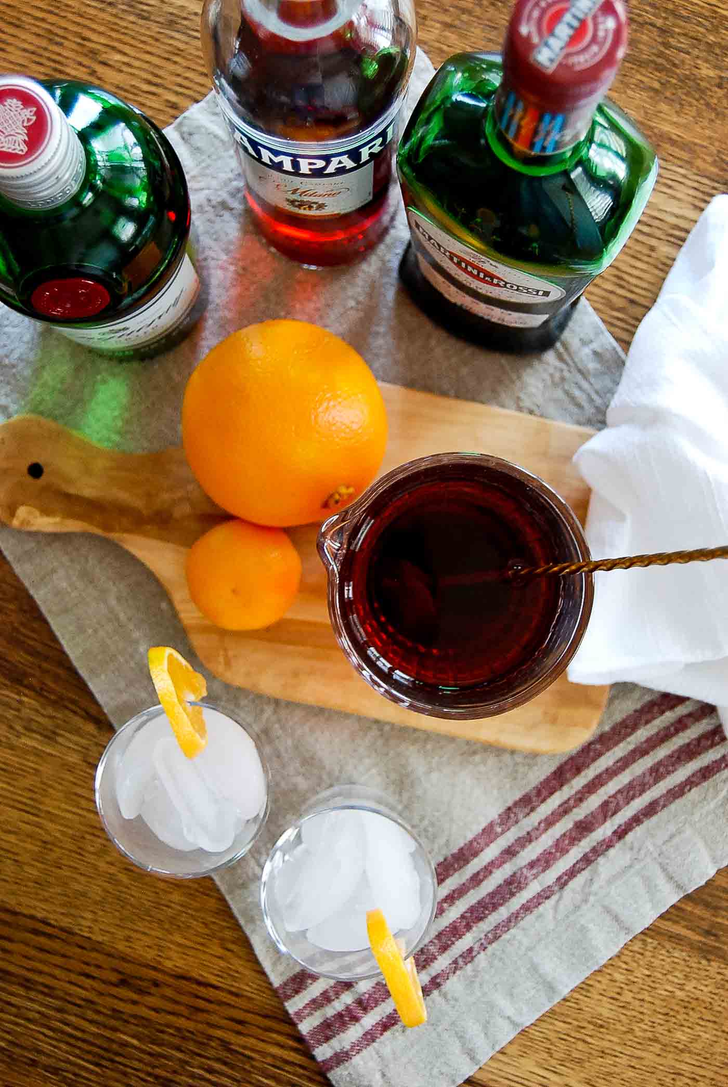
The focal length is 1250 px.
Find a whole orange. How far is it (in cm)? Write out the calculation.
Position in the image: (283, 423)
Opposite edges: (209, 353), (356, 495)
Apparent span = √((356 - 209)² + (495 - 353)²) = 204 px
Actual span ≈ 7.9 cm
Distance = focal length · actual span / apparent span = 1250 · 7.9 / 204 = 48.4 cm
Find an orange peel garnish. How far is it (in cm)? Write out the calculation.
Position in the image: (397, 971)
Opposite edges: (371, 910), (419, 1025)
Apparent span = √((419 - 371)² + (1025 - 910)²) = 125 px
Actual span ≈ 4.7 cm
Distance = focal length · actual span / apparent span = 1250 · 4.7 / 125 = 47.0 cm
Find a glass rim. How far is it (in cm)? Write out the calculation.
Position in the image: (417, 697)
Opposite edges: (365, 490), (548, 686)
Apparent span = √((548 - 365)² + (686 - 490)²) = 268 px
Actual span ≈ 10.3 cm
Distance = focal length · actual span / apparent span = 1250 · 10.3 / 268 = 48.0 cm
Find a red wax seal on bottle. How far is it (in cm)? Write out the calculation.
Position in the image: (69, 298)
Opposite edges: (30, 299), (110, 297)
Apparent span = √((110 - 30)² + (299 - 297)²) = 80 px
Actual span ≈ 3.0 cm
Distance = focal length · actual span / apparent span = 1250 · 3.0 / 80 = 46.9 cm
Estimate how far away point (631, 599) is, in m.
0.533
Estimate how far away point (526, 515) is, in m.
0.490
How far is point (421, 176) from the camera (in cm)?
45.8
